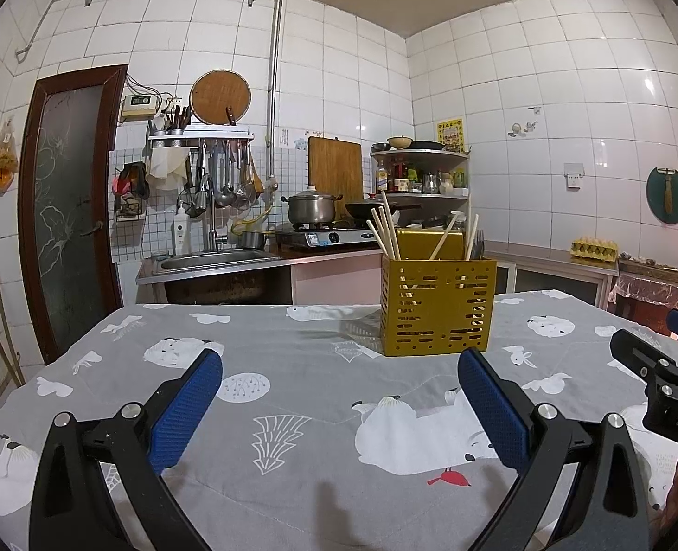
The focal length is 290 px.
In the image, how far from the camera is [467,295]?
357mm

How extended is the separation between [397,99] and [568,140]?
4.835 ft

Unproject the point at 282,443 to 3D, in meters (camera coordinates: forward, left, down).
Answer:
(0.213, 0.049, 0.144)

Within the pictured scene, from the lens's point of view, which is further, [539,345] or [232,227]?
[232,227]

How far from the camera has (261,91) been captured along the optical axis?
1479 mm

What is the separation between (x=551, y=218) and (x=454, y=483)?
1.942 meters

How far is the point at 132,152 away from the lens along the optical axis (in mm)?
1128

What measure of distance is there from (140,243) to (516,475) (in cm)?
166.5

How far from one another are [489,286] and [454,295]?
0.054m

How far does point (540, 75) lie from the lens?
1.241 m

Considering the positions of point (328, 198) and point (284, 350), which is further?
point (328, 198)

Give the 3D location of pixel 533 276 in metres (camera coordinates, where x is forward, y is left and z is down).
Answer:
(1.204, -0.975, 0.010)

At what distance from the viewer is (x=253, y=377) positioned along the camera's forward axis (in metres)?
0.315

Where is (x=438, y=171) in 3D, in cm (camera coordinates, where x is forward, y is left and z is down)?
(204.0, -77.7, -80.9)

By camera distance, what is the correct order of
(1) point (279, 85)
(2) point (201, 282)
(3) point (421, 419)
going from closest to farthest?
(3) point (421, 419), (2) point (201, 282), (1) point (279, 85)

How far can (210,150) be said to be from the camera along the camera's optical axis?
134.6 centimetres

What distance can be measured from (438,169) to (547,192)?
2.921 ft

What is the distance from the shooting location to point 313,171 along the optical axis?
5.814 feet

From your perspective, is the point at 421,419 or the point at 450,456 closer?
the point at 450,456

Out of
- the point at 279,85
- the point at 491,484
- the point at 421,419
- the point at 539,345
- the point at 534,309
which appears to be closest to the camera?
the point at 491,484

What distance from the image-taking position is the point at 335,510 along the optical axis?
14.6cm

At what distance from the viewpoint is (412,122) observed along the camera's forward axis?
2.269m

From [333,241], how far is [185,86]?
4.129 ft
